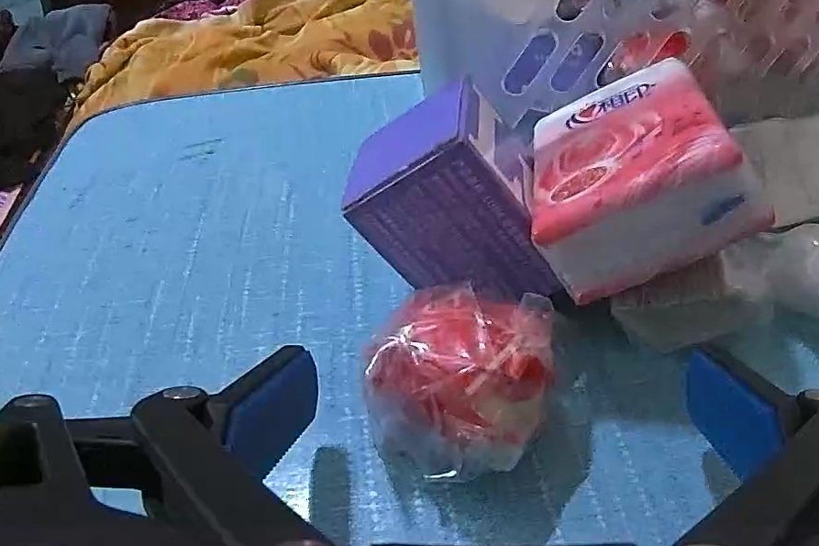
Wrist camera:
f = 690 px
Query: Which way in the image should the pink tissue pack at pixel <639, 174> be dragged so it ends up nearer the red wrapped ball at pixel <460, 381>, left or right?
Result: left
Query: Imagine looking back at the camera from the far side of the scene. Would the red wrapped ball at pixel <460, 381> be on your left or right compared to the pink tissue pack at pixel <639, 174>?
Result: right
